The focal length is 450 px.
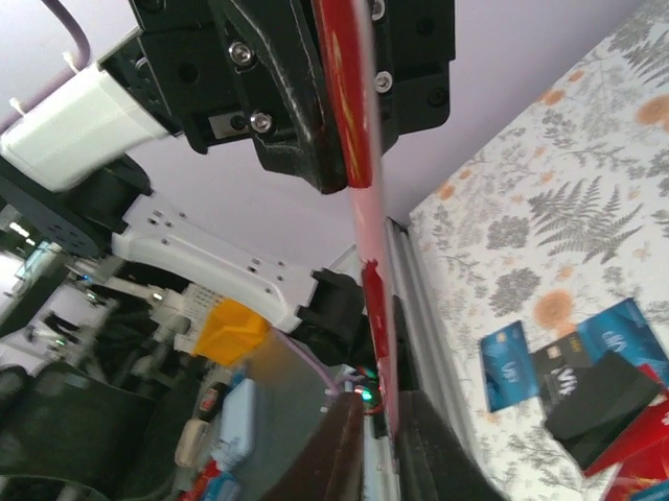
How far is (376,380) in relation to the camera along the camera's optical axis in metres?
0.542

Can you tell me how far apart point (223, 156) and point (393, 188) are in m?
0.282

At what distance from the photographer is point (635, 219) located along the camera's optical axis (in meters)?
0.396

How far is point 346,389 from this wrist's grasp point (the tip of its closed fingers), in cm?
52.9

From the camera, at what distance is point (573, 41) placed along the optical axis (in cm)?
62.7

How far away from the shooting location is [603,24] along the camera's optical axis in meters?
0.613

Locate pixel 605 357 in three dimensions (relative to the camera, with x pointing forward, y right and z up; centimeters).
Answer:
(34.7, 22.4, -8.8)

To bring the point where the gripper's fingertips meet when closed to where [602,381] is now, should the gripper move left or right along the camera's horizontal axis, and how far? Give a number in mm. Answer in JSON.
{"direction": "right", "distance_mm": 204}

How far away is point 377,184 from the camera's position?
0.073 m

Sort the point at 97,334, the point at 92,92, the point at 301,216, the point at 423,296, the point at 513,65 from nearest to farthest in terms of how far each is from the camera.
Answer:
the point at 92,92 < the point at 423,296 < the point at 513,65 < the point at 301,216 < the point at 97,334

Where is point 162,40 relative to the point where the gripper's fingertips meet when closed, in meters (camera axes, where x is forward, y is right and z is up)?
(0.057, -0.067, 0.103)

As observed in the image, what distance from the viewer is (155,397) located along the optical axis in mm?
2409

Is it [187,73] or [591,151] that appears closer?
[187,73]

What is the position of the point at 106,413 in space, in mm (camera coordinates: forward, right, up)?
(2197, -1064, -768)

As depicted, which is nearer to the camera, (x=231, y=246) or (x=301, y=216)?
(x=231, y=246)

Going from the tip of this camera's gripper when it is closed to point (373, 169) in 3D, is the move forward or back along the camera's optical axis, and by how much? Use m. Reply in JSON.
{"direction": "back", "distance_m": 0.023}

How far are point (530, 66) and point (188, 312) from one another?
99.8cm

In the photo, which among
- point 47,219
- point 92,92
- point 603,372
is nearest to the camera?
point 92,92

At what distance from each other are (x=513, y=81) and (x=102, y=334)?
3883 millimetres

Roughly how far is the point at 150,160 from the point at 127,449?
1.889 metres

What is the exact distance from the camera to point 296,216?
80.1cm

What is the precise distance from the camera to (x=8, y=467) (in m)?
1.893

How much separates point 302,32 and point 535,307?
41.3 cm

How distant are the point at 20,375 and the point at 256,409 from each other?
6.148 ft

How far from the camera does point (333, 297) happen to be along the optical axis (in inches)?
19.17

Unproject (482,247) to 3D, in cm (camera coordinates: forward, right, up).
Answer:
(55.3, 18.8, 0.3)

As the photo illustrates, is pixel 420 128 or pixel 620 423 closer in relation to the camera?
pixel 420 128
